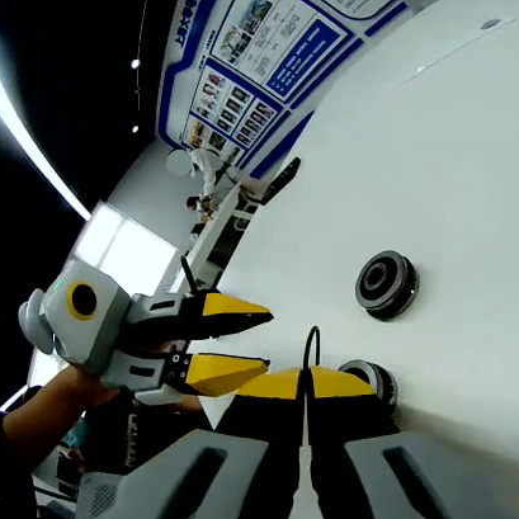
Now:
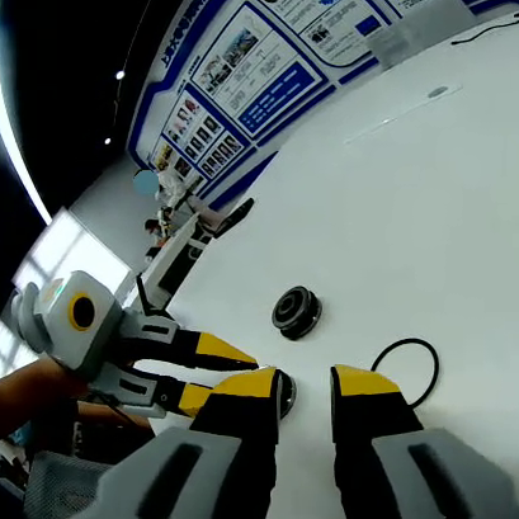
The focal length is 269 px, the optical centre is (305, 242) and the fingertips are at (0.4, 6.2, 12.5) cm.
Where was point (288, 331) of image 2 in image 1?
[380, 311]
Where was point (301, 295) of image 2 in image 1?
[393, 262]
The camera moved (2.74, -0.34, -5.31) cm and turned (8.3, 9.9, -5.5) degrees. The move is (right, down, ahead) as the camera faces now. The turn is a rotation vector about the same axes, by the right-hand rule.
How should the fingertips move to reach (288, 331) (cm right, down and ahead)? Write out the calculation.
Same point in image 1: (380, 311)
Lens distortion: too large to triangulate
Depth by eye: about 20.9 cm
Right of the camera: about -1.4 cm
Down from the camera: about 7.3 cm
From the fingertips = (right, down, depth) - fingertips = (-1.4, 7.3, 20.9) - (0.4, 6.2, 12.5) = (-1.8, 1.1, 8.4) cm
Between the fingers? no
